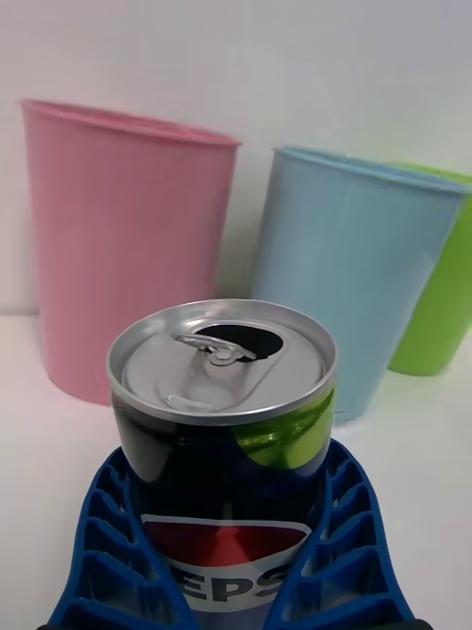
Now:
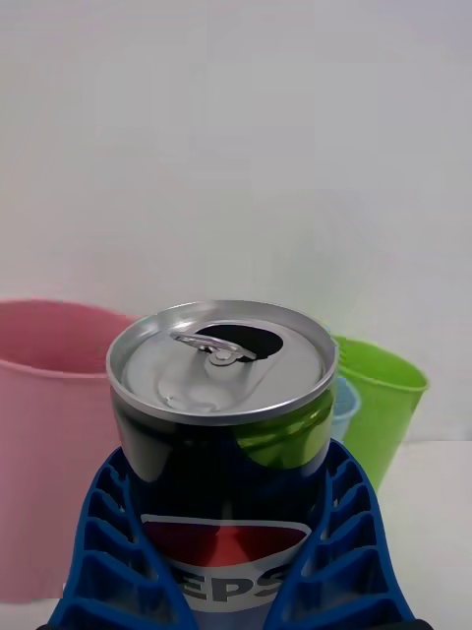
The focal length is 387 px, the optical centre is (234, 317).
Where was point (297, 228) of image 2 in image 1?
[382, 18]
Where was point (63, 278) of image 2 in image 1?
[119, 89]
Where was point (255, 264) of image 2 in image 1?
[330, 70]
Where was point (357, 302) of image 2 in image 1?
[448, 124]
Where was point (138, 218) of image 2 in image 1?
[194, 5]
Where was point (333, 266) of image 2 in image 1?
[423, 73]
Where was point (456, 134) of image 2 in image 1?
out of view
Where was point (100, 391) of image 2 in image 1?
[180, 162]
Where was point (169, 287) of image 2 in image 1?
[234, 102]
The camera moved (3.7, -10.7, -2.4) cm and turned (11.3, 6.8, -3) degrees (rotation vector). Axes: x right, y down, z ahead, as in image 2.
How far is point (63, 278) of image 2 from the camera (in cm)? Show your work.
Same point in image 1: (119, 89)
Lens distortion: small
Corrected for the turn = (119, 89) rotated by (-11.3, -6.8, 3) degrees = (90, 169)
Parallax in y = 169 - 278 = -109 px
Pixels from centre = 169 - 317 = -148 px
Depth = (focal length × move down - pixels from centre × move ahead) / parallax = (387 × (-10.7) - (-148) × (-2.4)) / (-109) = (-4140.9 - 355.2) / (-109) = -4496.1 / (-109) = 41.2 cm
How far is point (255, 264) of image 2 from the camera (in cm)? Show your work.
Same point in image 1: (330, 70)
Lens distortion: small
Corrected for the turn = (330, 70) rotated by (-11.3, -6.8, 3) degrees = (285, 174)
Parallax in y = 174 - 264 = -90 px
Pixels from centre = 174 - 317 = -143 px
Depth = (focal length × move down - pixels from centre × move ahead) / parallax = (387 × (-10.7) - (-143) × (-2.4)) / (-90) = (-4140.9 - 343.2) / (-90) = -4484.1 / (-90) = 49.8 cm
